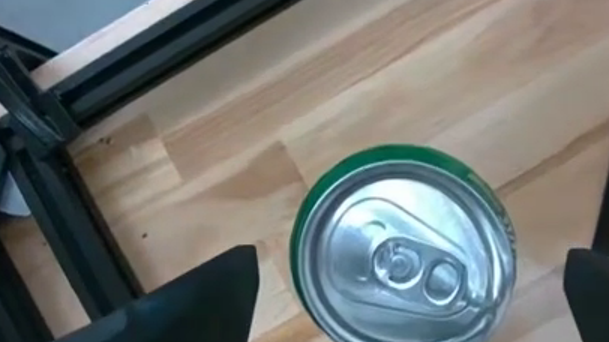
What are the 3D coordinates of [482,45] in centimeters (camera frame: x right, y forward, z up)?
(8.8, 23.1, 6.2)

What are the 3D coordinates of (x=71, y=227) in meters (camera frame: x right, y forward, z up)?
(-0.110, 0.248, -0.027)

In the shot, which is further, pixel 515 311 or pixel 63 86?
pixel 63 86

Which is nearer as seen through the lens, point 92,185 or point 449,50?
point 449,50

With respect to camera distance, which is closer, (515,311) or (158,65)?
(515,311)

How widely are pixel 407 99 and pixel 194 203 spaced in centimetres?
11.8

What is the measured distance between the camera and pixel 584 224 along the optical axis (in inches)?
8.58

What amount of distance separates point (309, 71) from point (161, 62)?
71 millimetres

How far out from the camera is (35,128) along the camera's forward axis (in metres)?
0.236

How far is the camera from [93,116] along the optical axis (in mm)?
259

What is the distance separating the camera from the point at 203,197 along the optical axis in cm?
25.1

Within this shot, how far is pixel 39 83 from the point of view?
0.253 metres

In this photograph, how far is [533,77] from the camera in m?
0.226

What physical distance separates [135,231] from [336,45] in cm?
13.7

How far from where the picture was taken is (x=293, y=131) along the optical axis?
245 mm

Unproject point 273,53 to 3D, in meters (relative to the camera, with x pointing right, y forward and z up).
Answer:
(-0.014, 0.249, 0.059)

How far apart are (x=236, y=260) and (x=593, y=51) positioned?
8.32 inches

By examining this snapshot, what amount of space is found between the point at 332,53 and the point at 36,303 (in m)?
0.190

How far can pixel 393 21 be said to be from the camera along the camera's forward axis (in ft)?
0.785

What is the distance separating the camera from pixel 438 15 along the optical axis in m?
0.236

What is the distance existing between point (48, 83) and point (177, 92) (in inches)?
2.35
